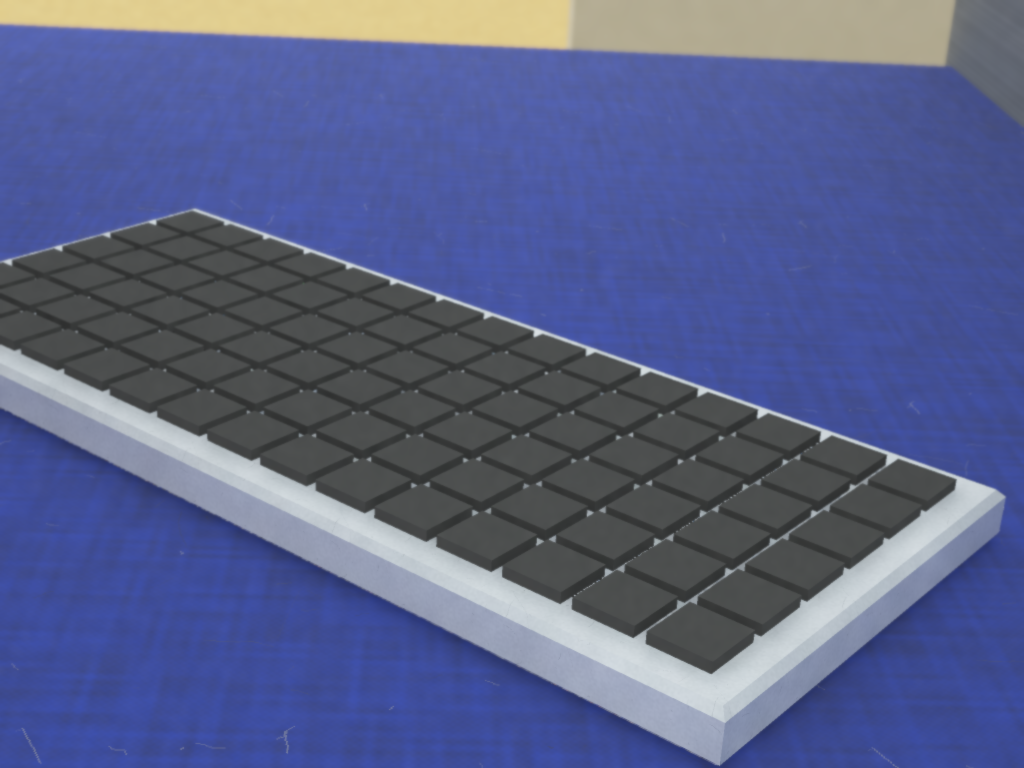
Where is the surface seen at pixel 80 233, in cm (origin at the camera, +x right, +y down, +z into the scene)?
(-15.3, -5.3, 59.1)

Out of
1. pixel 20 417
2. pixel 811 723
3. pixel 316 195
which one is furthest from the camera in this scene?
pixel 316 195

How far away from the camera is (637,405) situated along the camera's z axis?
0.440m

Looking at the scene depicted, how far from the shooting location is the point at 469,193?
2.158ft

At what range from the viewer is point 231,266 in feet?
1.706

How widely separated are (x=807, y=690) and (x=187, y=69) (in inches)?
22.16

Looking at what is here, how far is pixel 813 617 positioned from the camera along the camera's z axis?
13.90 inches

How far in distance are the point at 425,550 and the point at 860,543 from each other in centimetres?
9.9

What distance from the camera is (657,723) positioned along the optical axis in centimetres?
33.1

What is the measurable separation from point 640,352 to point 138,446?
6.66 inches

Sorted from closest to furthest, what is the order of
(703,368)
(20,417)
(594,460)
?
(594,460)
(20,417)
(703,368)

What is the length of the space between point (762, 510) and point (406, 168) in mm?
333

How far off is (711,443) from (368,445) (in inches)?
3.47

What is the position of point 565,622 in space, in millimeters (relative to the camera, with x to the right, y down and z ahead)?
(11, 50, 346)

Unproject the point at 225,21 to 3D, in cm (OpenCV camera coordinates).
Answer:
(-72.7, -92.0, 422.4)

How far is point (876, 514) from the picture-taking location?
391mm

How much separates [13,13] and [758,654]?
13.691 feet

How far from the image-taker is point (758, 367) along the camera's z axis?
1.679 ft

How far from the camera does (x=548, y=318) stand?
540 mm

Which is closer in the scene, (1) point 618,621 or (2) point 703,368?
(1) point 618,621

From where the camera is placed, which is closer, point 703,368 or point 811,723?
point 811,723

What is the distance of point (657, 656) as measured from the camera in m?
0.336
